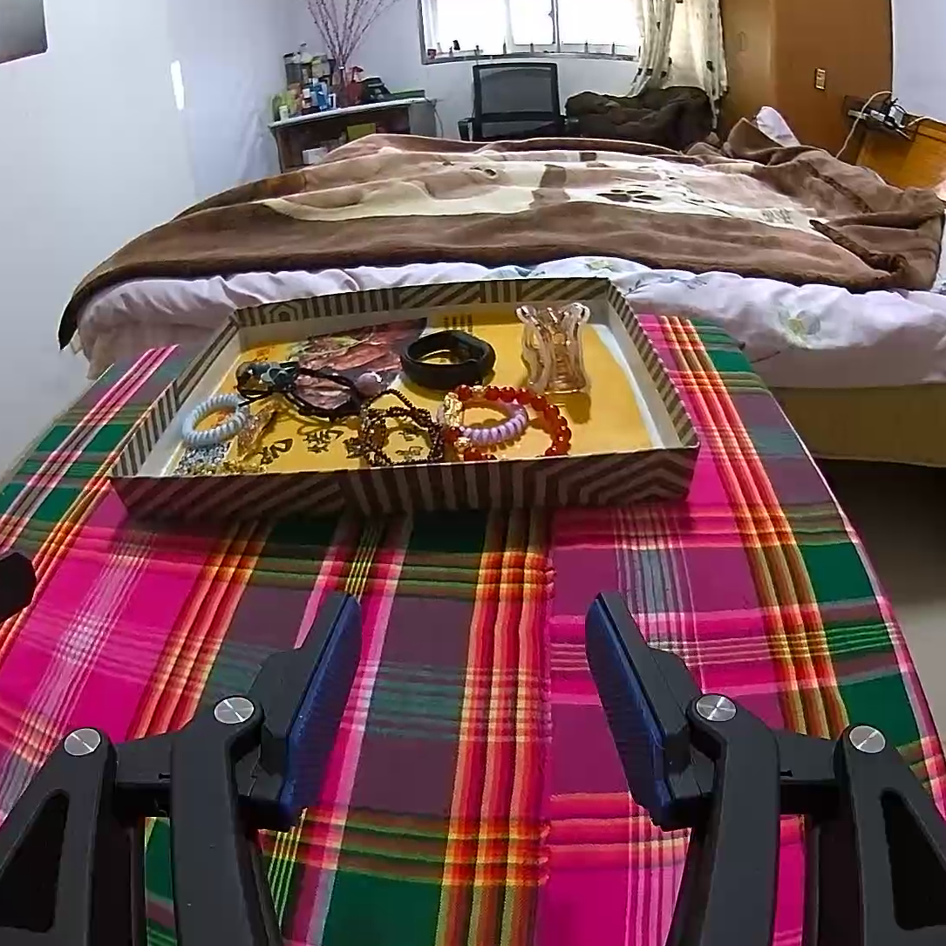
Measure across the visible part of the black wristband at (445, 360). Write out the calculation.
True size ~ 6.2 cm
Edge pixels: (403, 369), (493, 350)
Size in pixels = sqrt((493 - 403)**2 + (369 - 350)**2) = 92 px
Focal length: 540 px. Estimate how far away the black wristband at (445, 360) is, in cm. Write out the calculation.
Distance = focal length * true size / size in pixels = 540 * 6.2 / 92 = 36.4 cm
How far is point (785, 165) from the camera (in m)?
1.221
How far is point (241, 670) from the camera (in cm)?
20.5
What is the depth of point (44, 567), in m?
0.253
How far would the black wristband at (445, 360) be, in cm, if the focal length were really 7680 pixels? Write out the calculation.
Distance = focal length * true size / size in pixels = 7680 * 6.2 / 92 = 517.6 cm
